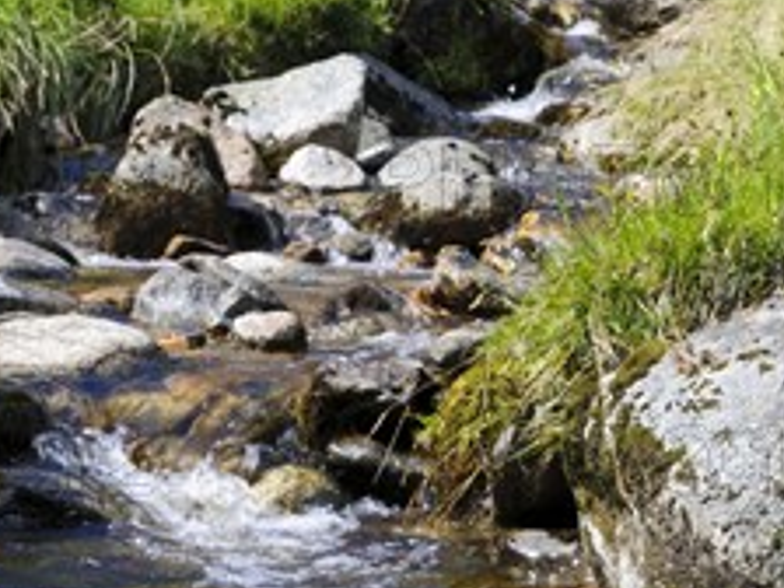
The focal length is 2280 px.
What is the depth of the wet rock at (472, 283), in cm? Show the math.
Opposite edges: (431, 267), (509, 310)
Actual size ≈ 34.2 cm
Apparent size = √((509 - 431)² + (310 - 267)²) = 89 px
Distance from the camera = focal length × actual size / apparent size = 2280 × 34.2 / 89 = 876.1 cm
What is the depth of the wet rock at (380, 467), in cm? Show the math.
Opposite edges: (323, 453), (420, 490)
Actual size ≈ 32.5 cm
Apparent size = √((420 - 323)² + (490 - 453)²) = 104 px
Distance from the camera = focal length × actual size / apparent size = 2280 × 32.5 / 104 = 712.5 cm
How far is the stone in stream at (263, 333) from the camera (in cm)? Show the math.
Opposite edges: (228, 330), (306, 330)
Actual size ≈ 28.4 cm
Apparent size = 306 - 228 = 78 px
Distance from the camera = focal length × actual size / apparent size = 2280 × 28.4 / 78 = 830.2 cm
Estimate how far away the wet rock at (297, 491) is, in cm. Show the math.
Opposite edges: (253, 495), (334, 481)
Actual size ≈ 25.4 cm
Apparent size = √((334 - 253)² + (495 - 481)²) = 82 px
Distance from the camera = focal length × actual size / apparent size = 2280 × 25.4 / 82 = 706.2 cm
